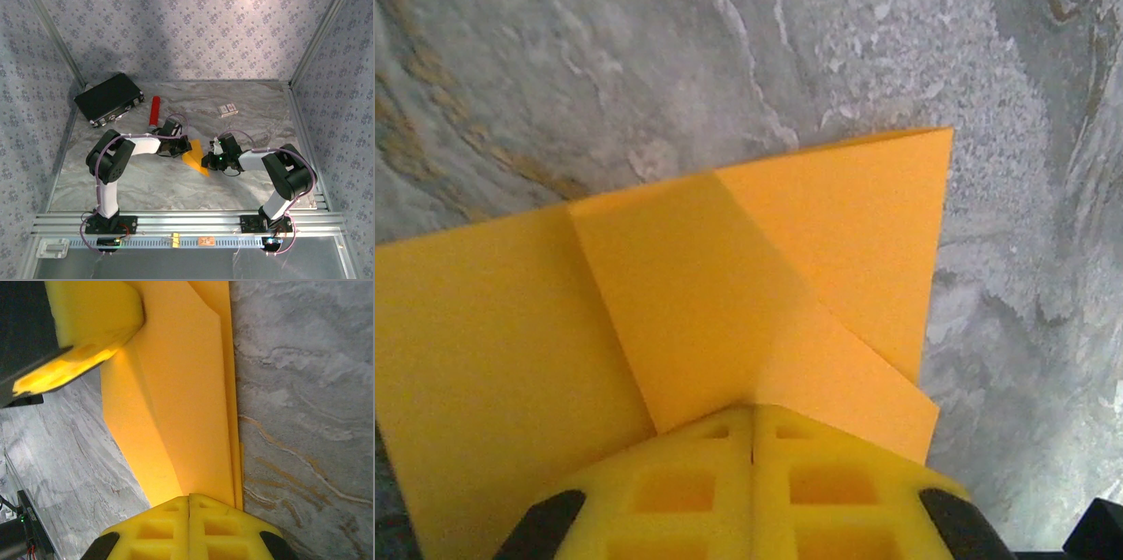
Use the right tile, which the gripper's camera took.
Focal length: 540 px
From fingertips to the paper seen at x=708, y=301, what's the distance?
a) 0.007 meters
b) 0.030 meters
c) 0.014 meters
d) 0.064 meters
b)
